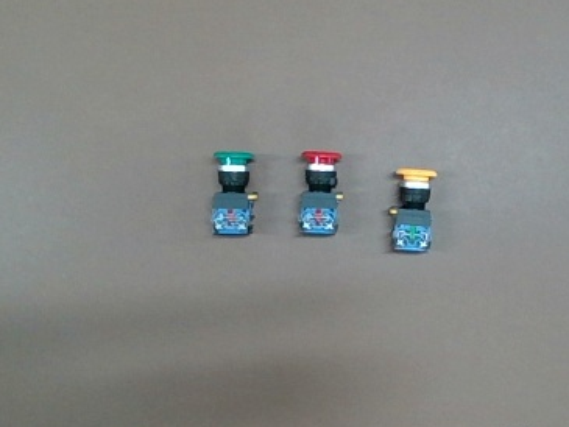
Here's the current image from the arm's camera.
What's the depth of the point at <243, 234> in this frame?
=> 57.5 centimetres
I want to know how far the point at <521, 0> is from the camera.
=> 56.0 centimetres
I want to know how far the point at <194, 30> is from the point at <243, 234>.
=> 20.5 centimetres
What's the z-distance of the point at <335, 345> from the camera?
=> 58.6 centimetres
